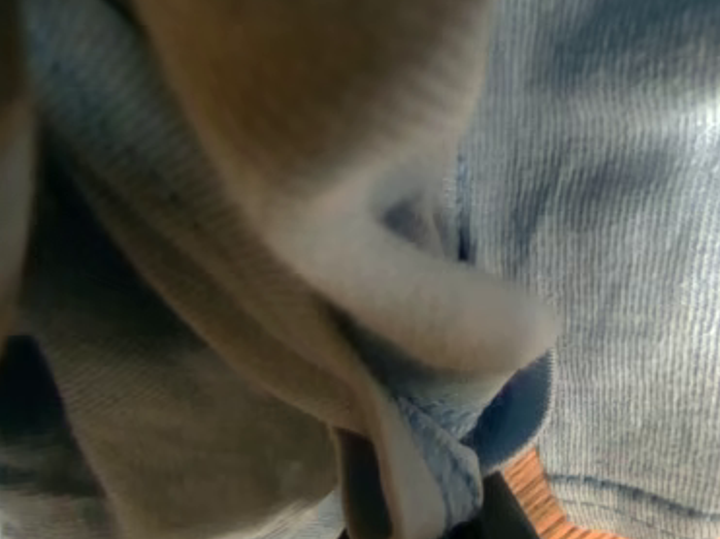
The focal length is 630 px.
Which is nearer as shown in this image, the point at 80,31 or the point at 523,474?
the point at 80,31

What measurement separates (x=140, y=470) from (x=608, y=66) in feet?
0.367

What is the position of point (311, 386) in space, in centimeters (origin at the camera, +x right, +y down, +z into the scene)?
(-0.7, 1.9, 10.3)

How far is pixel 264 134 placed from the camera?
0.087 metres

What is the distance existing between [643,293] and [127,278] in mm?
92

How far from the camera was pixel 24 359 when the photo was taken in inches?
4.87

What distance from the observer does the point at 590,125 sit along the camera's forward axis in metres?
0.110

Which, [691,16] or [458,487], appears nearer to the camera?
[458,487]

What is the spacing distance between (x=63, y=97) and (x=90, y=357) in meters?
0.045

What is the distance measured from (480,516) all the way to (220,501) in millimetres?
69

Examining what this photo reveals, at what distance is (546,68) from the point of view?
4.37 inches

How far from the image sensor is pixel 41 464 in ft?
0.422

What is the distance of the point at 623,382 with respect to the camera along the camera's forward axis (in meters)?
0.120

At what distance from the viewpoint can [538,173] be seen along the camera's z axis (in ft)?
0.377

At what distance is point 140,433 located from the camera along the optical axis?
12.0cm

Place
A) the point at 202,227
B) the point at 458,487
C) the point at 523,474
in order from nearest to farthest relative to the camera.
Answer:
the point at 458,487, the point at 202,227, the point at 523,474

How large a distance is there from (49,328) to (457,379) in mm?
70

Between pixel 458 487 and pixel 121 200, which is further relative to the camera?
pixel 121 200

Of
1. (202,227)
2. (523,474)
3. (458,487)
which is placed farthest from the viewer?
(523,474)

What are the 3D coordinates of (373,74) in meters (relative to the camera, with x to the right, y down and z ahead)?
(0.002, -0.025, 0.081)

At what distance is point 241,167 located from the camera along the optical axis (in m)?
0.090

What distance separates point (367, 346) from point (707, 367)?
67mm

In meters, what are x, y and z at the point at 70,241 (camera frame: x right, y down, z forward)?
(-0.047, -0.005, 0.111)
